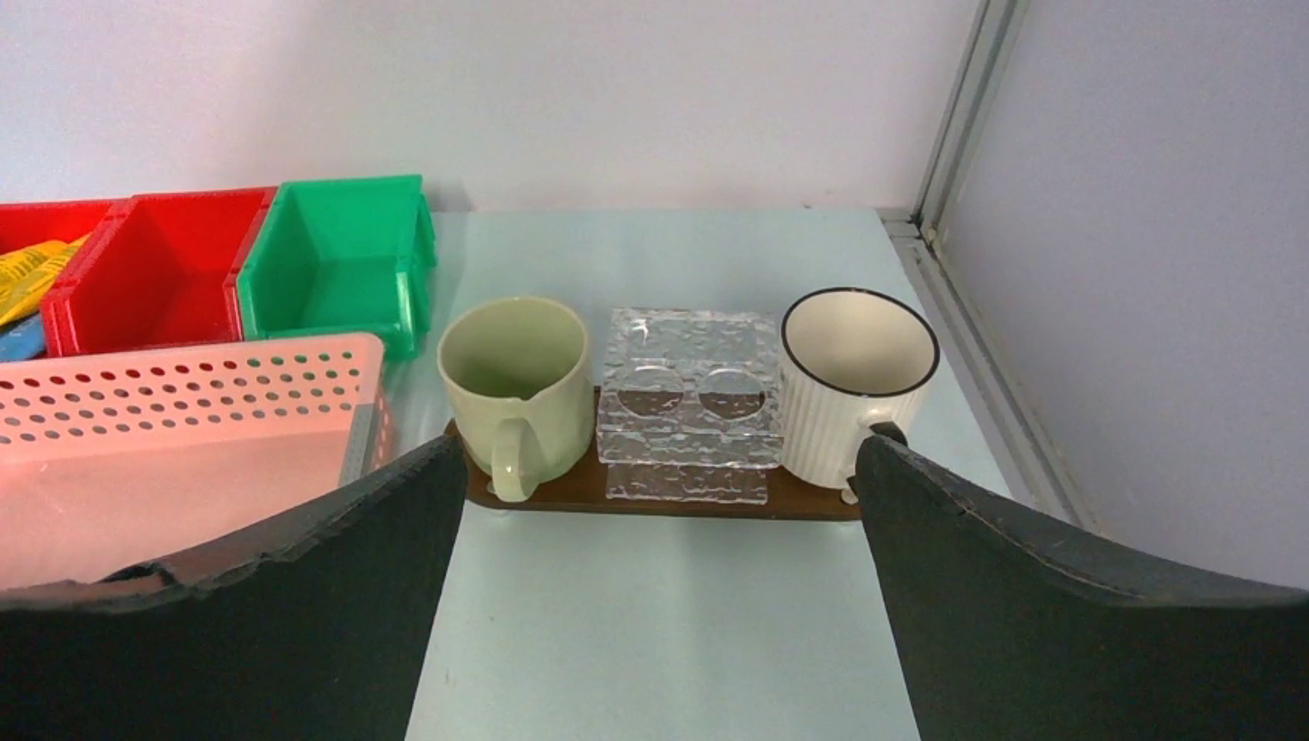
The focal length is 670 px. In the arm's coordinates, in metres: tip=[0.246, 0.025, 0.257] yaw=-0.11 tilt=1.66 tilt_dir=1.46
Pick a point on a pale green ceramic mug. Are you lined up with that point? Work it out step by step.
Pale green ceramic mug: pixel (516, 346)
Where the gripper would land, going straight down: below the image
Error right in the image ≈ -0.096 m
Error up in the image ≈ 0.217 m
Image right, in the arm's axes = (cos(yaw), sin(yaw)) = (cos(-0.11), sin(-0.11)) = (0.994, -0.110)
Image up, in the arm's axes = (-sin(yaw), cos(yaw)) = (0.110, 0.994)
Move = error right * image right + error up * image up = -0.096 * (0.994, -0.110) + 0.217 * (0.110, 0.994) = (-0.072, 0.226) m
Target = tip + move = (0.246, 0.025) + (-0.072, 0.226) = (0.174, 0.251) m
Length of the move = sqrt((-0.072)^2 + 0.226^2) = 0.237 m
Lined up (within 0.02 m)? 0.237 >= 0.02, so no
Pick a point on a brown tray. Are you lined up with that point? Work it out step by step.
Brown tray: pixel (575, 493)
Where the gripper would land, going straight down: below the image
Error right in the image ≈ -0.058 m
Error up in the image ≈ 0.143 m
Image right, in the arm's axes = (cos(yaw), sin(yaw)) = (cos(-0.11), sin(-0.11)) = (0.994, -0.110)
Image up, in the arm's axes = (-sin(yaw), cos(yaw)) = (0.110, 0.994)
Move = error right * image right + error up * image up = -0.058 * (0.994, -0.110) + 0.143 * (0.110, 0.994) = (-0.042, 0.149) m
Target = tip + move = (0.246, 0.025) + (-0.042, 0.149) = (0.204, 0.174) m
Length of the move = sqrt((-0.042)^2 + 0.149^2) = 0.155 m
Lined up (within 0.02 m)? 0.155 >= 0.02, so no
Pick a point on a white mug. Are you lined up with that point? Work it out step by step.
White mug: pixel (860, 358)
Where the gripper would land, going straight down: below the image
Error right in the image ≈ 0.123 m
Error up in the image ≈ 0.211 m
Image right, in the arm's axes = (cos(yaw), sin(yaw)) = (cos(-0.11), sin(-0.11)) = (0.994, -0.110)
Image up, in the arm's axes = (-sin(yaw), cos(yaw)) = (0.110, 0.994)
Move = error right * image right + error up * image up = 0.123 * (0.994, -0.110) + 0.211 * (0.110, 0.994) = (0.145, 0.196) m
Target = tip + move = (0.246, 0.025) + (0.145, 0.196) = (0.391, 0.221) m
Length of the move = sqrt(0.145^2 + 0.196^2) = 0.244 m
Lined up (within 0.02 m)? 0.244 >= 0.02, so no
